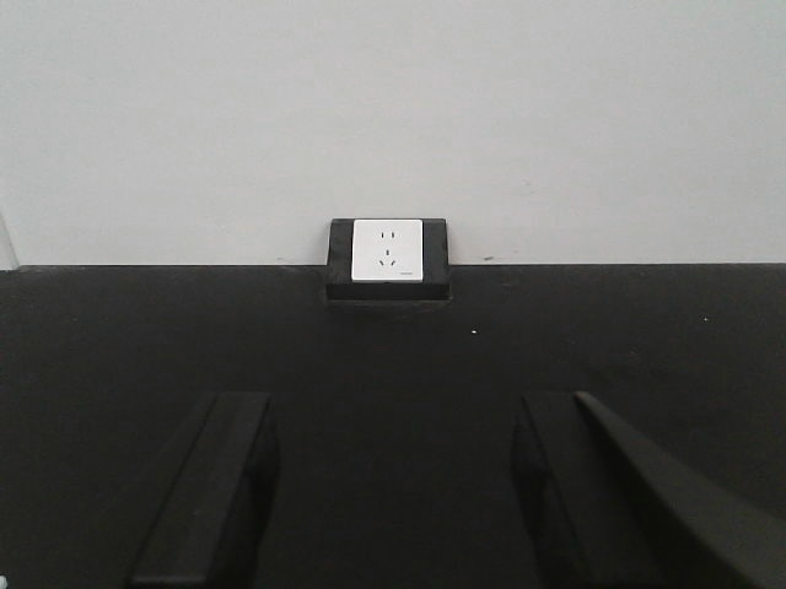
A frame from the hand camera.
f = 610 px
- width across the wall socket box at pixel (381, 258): 0.144 m.
